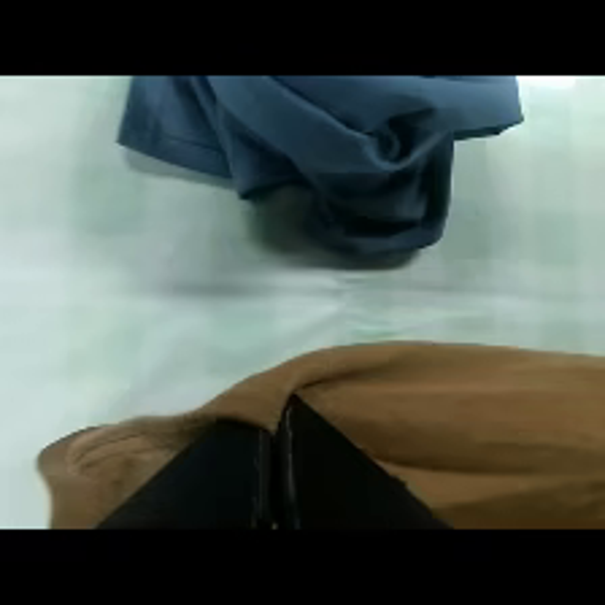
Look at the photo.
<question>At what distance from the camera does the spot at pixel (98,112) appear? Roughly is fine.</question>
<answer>0.37 m</answer>
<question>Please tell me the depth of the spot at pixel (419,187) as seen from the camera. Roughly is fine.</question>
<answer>0.40 m</answer>
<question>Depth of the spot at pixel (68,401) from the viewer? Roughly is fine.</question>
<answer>0.34 m</answer>
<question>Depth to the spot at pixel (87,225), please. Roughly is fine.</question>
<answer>0.36 m</answer>
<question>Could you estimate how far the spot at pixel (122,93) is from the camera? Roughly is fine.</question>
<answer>0.37 m</answer>
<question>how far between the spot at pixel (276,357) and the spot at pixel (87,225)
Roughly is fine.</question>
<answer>0.13 m</answer>
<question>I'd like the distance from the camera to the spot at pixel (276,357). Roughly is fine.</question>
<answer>0.38 m</answer>
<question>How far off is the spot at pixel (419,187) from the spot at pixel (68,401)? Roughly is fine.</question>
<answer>0.24 m</answer>
